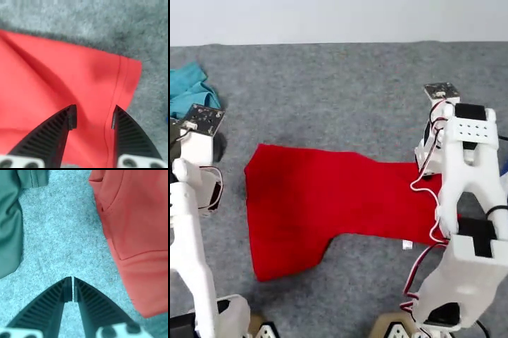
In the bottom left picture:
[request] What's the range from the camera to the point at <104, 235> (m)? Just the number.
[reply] 0.199
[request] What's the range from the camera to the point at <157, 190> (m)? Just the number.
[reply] 0.185
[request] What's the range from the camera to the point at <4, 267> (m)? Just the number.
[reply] 0.198
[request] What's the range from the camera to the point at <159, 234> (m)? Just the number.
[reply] 0.193
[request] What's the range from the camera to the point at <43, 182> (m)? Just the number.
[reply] 0.190
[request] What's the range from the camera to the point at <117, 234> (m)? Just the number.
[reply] 0.197
